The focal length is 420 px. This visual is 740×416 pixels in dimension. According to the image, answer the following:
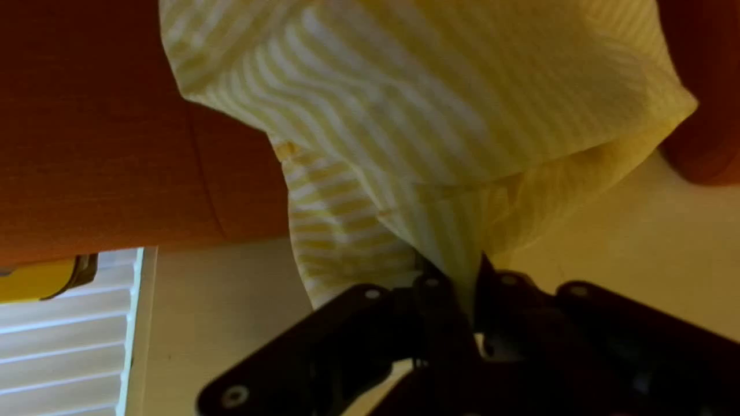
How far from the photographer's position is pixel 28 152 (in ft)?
0.72

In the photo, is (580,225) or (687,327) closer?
(687,327)

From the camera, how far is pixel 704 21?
12.63 inches

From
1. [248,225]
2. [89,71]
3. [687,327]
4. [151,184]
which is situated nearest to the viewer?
[687,327]

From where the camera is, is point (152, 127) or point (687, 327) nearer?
point (687, 327)

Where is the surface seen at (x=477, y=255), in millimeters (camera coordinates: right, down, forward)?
(34, 15, 136)

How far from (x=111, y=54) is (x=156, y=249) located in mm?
162

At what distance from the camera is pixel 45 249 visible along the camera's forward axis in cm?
25.9

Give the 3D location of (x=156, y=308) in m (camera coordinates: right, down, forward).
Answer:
(-0.153, 0.070, 0.300)

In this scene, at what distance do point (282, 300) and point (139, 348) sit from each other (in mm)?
101

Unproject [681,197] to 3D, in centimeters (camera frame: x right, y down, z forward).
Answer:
(26.8, -1.1, 36.9)

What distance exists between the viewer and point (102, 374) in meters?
0.29

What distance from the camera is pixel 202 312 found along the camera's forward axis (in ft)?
0.97

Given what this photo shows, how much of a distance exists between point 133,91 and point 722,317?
16.38 inches

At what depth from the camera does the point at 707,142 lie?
1.108ft

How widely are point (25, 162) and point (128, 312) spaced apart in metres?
0.14

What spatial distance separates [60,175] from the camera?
0.23 metres

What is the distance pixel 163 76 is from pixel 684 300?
379 mm

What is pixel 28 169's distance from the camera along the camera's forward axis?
222 mm

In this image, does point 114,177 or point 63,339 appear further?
point 63,339

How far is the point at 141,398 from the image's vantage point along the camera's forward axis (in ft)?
0.89

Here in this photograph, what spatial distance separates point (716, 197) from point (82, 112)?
47.5cm

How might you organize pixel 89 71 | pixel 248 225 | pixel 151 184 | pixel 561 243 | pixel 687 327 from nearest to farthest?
pixel 687 327, pixel 89 71, pixel 151 184, pixel 248 225, pixel 561 243
